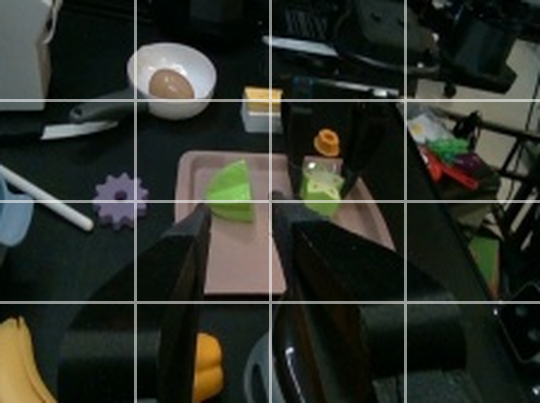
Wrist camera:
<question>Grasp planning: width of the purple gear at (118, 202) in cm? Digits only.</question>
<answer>5.2</answer>
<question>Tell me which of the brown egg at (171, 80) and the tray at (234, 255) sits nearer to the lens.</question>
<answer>tray</answer>
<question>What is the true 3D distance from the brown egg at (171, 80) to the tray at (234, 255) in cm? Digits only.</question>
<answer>19.4</answer>
